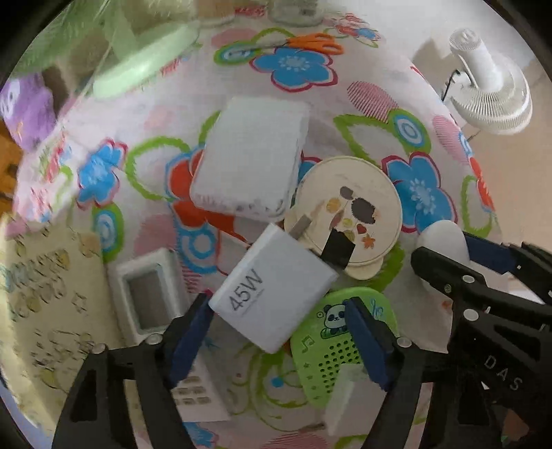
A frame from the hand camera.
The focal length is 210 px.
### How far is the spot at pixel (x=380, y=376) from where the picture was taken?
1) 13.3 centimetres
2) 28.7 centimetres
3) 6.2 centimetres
3

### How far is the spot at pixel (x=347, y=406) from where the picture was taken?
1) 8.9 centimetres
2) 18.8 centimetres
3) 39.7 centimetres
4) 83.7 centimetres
1

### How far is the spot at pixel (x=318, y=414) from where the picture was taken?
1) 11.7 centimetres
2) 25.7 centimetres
1

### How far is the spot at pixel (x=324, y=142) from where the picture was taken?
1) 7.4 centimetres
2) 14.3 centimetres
2

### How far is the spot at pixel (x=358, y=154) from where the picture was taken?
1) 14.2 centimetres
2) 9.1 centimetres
1

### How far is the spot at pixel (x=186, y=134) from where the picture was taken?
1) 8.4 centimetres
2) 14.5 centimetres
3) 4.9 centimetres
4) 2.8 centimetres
2

